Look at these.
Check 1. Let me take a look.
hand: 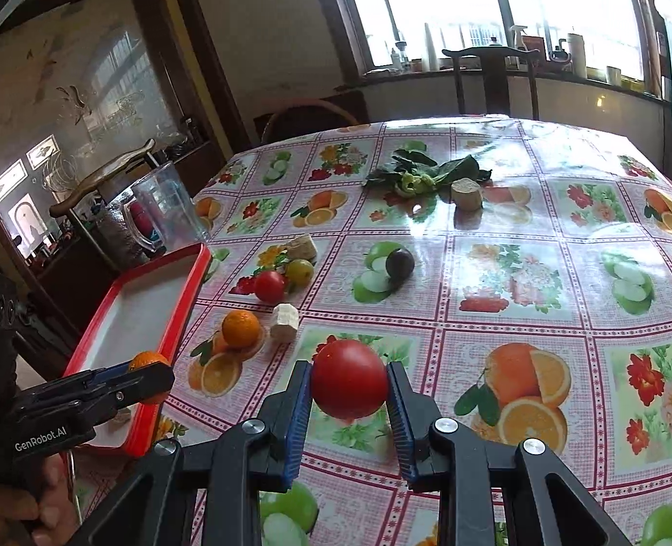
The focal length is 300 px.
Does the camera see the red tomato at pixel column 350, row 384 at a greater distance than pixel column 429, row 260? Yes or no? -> no
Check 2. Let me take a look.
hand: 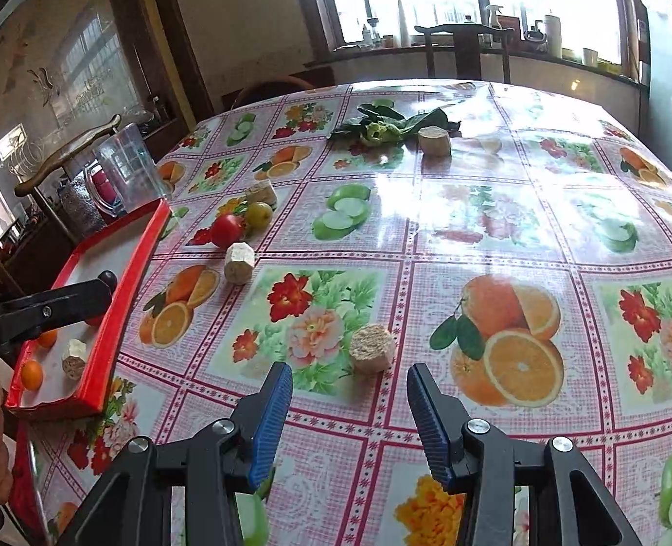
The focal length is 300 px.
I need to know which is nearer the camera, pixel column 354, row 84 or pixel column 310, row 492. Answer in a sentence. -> In this photo, of pixel column 354, row 84 and pixel column 310, row 492, the one closer to the camera is pixel column 310, row 492.
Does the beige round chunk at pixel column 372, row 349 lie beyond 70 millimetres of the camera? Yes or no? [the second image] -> yes
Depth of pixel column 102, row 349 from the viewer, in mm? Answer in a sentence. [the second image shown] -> The range from the camera to pixel column 102, row 349 is 179 millimetres.
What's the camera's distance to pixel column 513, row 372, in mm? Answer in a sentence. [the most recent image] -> The camera depth at pixel column 513, row 372 is 129 millimetres.
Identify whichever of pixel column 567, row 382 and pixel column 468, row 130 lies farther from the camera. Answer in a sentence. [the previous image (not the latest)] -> Given pixel column 567, row 382 and pixel column 468, row 130, the farther one from the lens is pixel column 468, row 130.
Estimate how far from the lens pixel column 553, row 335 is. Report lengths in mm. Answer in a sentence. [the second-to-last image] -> Seen from the camera, pixel column 553, row 335 lies at a depth of 176 millimetres.
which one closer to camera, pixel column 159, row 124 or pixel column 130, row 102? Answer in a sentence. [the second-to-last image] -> The nearer to the camera, of pixel column 159, row 124 and pixel column 130, row 102, is pixel column 130, row 102.
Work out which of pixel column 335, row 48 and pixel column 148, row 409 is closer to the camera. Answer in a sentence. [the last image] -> Measured from the camera, the closer of pixel column 335, row 48 and pixel column 148, row 409 is pixel column 148, row 409.
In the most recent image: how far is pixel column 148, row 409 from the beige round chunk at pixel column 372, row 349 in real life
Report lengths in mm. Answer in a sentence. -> The straight-line distance between the beige round chunk at pixel column 372, row 349 and pixel column 148, row 409 is 156 millimetres.
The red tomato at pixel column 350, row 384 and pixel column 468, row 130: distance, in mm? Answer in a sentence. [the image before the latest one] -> The direct distance between the red tomato at pixel column 350, row 384 and pixel column 468, row 130 works out to 482 millimetres.
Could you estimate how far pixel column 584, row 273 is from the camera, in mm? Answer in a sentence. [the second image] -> Measured from the camera, pixel column 584, row 273 is 157 millimetres away.
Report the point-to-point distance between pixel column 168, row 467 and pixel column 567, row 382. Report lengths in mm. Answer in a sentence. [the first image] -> In the real scene, pixel column 168, row 467 and pixel column 567, row 382 are separated by 217 millimetres, point to point.
